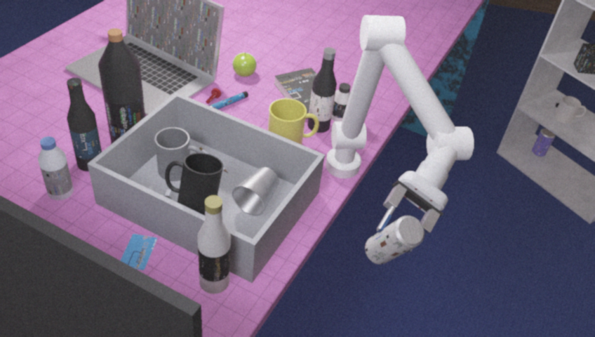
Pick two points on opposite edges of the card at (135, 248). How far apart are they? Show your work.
Actual span ≈ 5.4 cm
Edges: (127, 245), (150, 255)
Span in pixels = √((150 - 127)² + (255 - 245)²) = 25 px
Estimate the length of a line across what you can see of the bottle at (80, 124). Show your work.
Actual span ≈ 5.8 cm
Edges: (69, 127), (96, 121)
Span in pixels = √((96 - 69)² + (127 - 121)²) = 28 px
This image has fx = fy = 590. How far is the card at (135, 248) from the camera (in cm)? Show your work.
Distance = focal length × actual span / span in pixels = 590 × 5.4 / 25 = 127.4 cm
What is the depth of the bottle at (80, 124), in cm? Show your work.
Distance = focal length × actual span / span in pixels = 590 × 5.8 / 28 = 122.2 cm
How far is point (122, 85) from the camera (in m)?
1.278
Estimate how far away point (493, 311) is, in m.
2.104
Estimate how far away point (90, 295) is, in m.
0.885
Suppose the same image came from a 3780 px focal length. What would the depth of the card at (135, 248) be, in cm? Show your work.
Distance = focal length × actual span / span in pixels = 3780 × 5.4 / 25 = 816.5 cm
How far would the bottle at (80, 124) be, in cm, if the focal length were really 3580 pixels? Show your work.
Distance = focal length × actual span / span in pixels = 3580 × 5.8 / 28 = 741.6 cm
